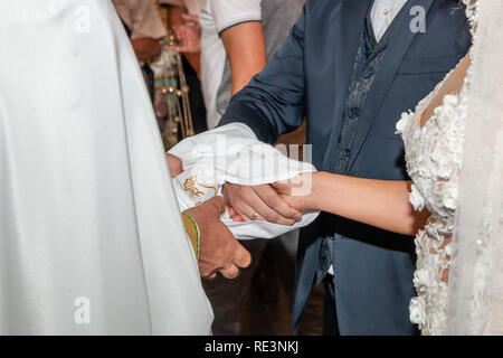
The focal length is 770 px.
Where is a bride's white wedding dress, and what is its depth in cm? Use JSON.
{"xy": [435, 196], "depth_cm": 109.9}
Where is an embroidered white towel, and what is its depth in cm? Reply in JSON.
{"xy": [235, 168], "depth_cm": 138.0}
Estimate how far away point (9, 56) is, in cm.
98.4
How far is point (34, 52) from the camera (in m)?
0.99
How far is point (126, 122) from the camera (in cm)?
104.9
